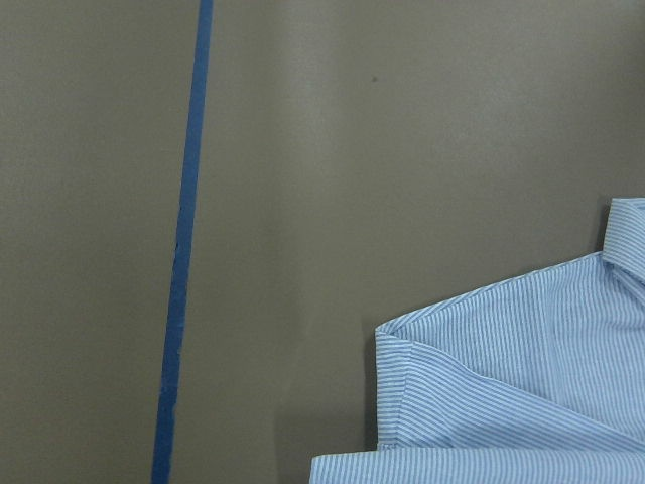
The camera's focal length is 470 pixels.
**Question:** How much distance separates the camera from the spot at <376, 94>? A rough figure will do. Say it as you would aloud.
**Answer:** three hundred twenty millimetres

**Question:** Is the spot at <234, 76> in excess of 700 millimetres from the lens?
**Answer:** no

**Question:** How far off is the spot at <134, 252> from whoever took this picture? A rough figure will do. Say it as you would aloud.
**Answer:** two hundred eighty-three millimetres

**Question:** If you measured from the camera, would the spot at <130, 172> or the spot at <454, 404> be closer?
**Answer:** the spot at <454, 404>

**Question:** Camera-to-spot at <285, 455> range? A rough figure will do. Say it as you would aloud.
**Answer:** two hundred fifty-three millimetres

